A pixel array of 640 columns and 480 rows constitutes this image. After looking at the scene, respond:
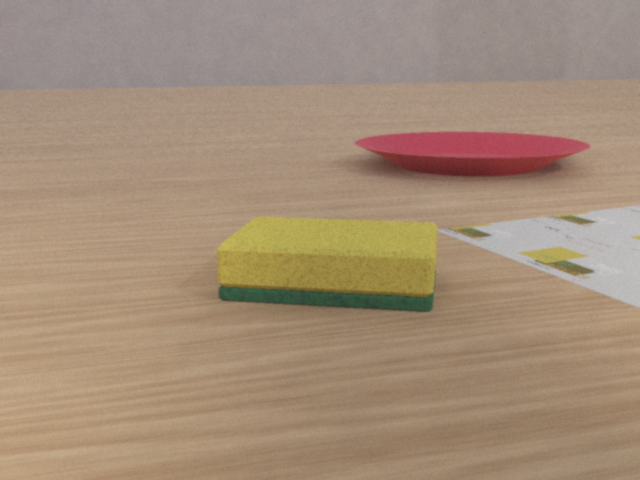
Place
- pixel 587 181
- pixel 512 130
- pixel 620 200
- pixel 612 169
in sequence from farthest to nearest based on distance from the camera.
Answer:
pixel 512 130 → pixel 612 169 → pixel 587 181 → pixel 620 200

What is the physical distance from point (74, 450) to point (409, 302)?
0.140m

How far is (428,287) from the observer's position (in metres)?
0.271

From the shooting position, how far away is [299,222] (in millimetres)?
322

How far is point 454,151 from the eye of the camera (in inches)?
28.34

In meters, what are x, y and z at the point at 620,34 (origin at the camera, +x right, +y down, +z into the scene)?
(1.494, -1.022, 3.451)

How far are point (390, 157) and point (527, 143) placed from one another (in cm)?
17.9

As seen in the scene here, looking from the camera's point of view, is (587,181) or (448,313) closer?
(448,313)

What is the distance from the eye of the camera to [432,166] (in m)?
0.592

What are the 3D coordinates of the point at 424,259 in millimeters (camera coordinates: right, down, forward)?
(40, 8, 268)

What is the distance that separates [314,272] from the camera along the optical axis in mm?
278

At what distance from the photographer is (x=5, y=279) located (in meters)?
0.321

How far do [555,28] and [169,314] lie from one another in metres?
3.467

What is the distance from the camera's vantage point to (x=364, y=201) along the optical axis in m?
0.494

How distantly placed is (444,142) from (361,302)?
48.9cm

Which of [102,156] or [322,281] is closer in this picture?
[322,281]

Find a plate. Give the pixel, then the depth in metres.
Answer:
(471, 148), 0.723 metres

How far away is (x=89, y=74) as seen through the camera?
2866 millimetres
